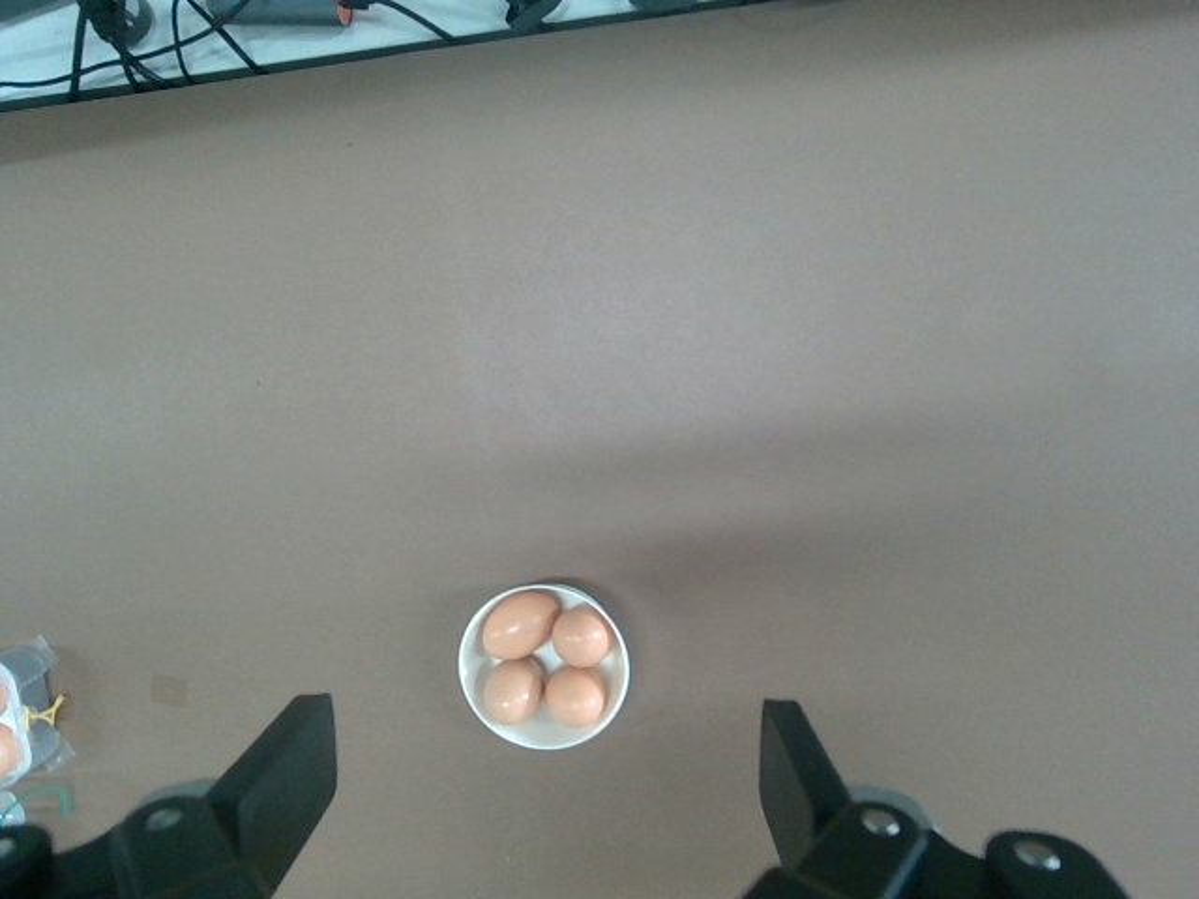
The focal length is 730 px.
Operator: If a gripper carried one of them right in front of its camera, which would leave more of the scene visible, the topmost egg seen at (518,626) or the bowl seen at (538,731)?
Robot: the topmost egg
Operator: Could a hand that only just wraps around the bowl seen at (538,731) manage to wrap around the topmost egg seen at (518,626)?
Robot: yes
